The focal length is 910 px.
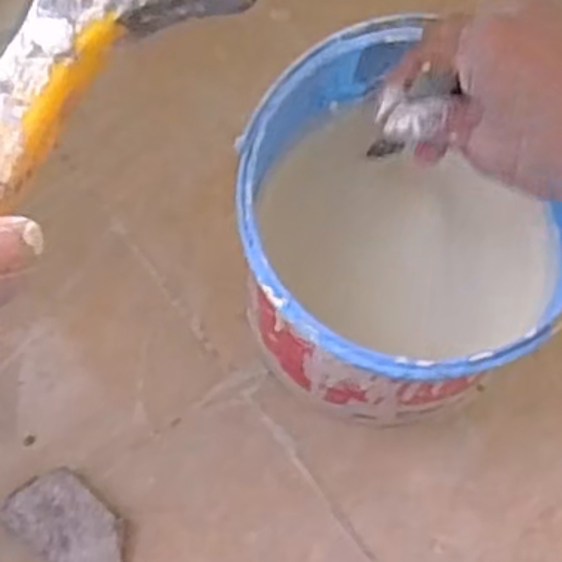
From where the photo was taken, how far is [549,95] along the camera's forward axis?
1.191 ft

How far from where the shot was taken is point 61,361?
611mm

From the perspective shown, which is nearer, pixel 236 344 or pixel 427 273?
pixel 427 273

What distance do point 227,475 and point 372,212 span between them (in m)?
0.195

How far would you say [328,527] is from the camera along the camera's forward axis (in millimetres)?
581

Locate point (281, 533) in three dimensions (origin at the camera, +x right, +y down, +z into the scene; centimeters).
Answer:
(0.0, 16.3, 58.0)

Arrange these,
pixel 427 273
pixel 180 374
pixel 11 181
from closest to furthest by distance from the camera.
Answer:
pixel 11 181
pixel 427 273
pixel 180 374

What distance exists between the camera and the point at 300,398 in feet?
1.982

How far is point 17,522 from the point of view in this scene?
56.3 cm

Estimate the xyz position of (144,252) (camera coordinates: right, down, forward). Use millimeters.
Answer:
(-96, -20, 637)

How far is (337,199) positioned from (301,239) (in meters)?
0.032

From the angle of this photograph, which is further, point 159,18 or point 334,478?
point 334,478

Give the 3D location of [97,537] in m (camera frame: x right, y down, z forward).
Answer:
(-0.114, 0.159, 0.553)

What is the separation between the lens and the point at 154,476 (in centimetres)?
58.9

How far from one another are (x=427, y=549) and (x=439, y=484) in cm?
4.3

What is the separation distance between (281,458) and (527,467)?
6.39 inches

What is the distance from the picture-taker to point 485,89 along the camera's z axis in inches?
14.64

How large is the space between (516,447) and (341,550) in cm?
13.6

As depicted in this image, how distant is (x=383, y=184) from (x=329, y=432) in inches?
6.62

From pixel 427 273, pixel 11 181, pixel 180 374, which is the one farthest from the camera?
pixel 180 374

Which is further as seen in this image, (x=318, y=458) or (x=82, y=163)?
(x=82, y=163)

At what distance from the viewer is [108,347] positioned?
61.6cm

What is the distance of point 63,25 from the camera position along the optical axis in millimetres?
201
